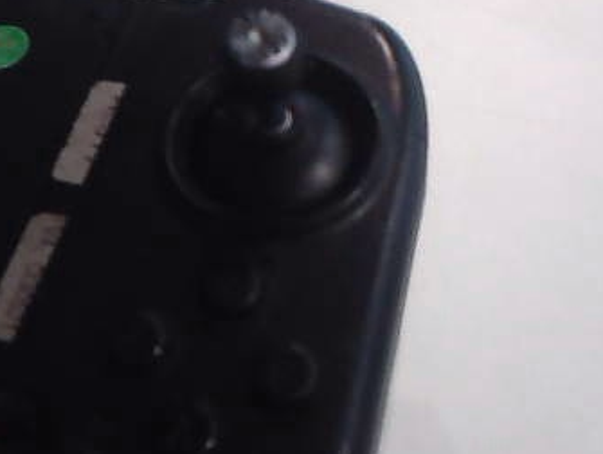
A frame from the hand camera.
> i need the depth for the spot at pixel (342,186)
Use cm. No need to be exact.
10 cm
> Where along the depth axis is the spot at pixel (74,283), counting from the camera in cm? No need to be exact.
11 cm
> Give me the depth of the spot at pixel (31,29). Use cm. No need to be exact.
14 cm
